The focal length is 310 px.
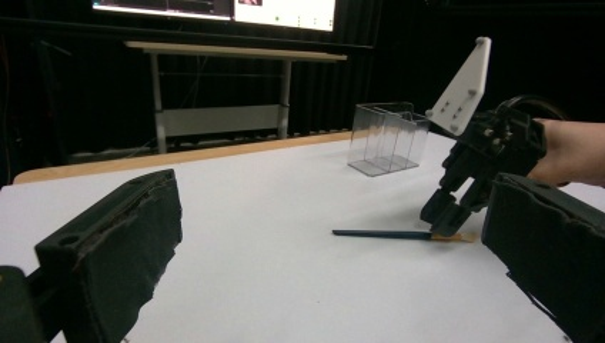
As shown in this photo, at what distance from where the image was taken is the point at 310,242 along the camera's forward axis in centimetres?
31.7

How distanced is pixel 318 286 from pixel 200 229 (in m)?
0.14

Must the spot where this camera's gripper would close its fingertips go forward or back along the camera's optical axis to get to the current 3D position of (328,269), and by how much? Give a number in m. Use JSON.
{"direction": "forward", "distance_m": 0.169}

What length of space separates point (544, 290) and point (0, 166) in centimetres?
158.0

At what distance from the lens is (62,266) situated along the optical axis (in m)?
0.05

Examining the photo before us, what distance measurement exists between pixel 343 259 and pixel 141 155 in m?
1.98

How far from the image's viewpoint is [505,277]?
0.963 feet

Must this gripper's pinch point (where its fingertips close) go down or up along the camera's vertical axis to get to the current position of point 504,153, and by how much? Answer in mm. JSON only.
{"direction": "up", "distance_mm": 24}

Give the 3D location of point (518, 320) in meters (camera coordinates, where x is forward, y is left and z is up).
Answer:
(0.247, -0.174, -0.119)

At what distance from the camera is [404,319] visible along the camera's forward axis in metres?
0.24

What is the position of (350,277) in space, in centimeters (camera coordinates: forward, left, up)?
(27.4, -4.2, -9.4)

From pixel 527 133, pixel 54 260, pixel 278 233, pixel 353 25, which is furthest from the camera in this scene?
pixel 353 25

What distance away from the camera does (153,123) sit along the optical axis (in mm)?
2026

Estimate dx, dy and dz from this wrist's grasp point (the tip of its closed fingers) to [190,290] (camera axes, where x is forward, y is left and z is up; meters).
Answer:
(0.131, 0.098, -0.086)

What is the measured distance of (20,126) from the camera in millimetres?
1334

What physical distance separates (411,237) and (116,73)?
2.00 meters

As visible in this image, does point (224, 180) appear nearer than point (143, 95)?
Yes

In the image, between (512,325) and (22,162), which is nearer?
(512,325)

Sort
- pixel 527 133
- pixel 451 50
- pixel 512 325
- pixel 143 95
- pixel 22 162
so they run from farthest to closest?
pixel 143 95
pixel 22 162
pixel 451 50
pixel 527 133
pixel 512 325

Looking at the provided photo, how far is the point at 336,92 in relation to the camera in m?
2.50

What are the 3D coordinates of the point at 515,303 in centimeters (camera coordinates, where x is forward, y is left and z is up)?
(26.4, -18.3, -11.3)

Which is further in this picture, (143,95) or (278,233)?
(143,95)

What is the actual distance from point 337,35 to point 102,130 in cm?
163.0

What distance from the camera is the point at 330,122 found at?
2.61 metres

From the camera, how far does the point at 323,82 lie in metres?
2.40

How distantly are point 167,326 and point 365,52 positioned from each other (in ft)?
5.23

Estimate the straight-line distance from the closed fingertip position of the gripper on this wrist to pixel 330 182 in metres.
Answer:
0.34
